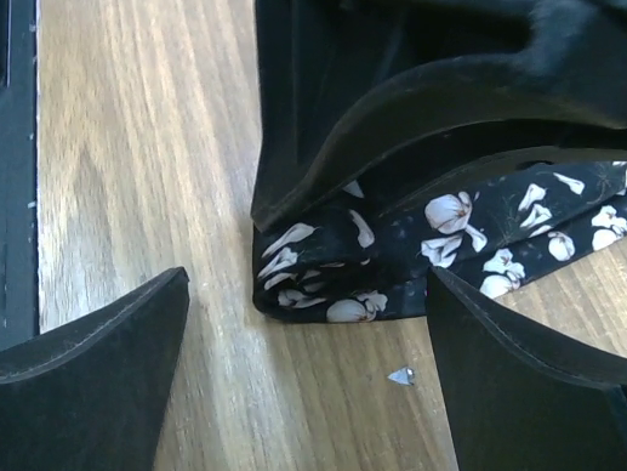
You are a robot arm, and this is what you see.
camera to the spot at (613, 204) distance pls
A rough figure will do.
It's about 8 in away.
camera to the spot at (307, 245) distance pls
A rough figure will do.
It's about 5 in away.
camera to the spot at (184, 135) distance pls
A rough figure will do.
It's about 7 in away.
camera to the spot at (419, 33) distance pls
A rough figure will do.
It's about 3 in away.
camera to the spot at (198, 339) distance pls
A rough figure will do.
It's about 6 in away.
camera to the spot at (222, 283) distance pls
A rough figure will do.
It's about 7 in away.
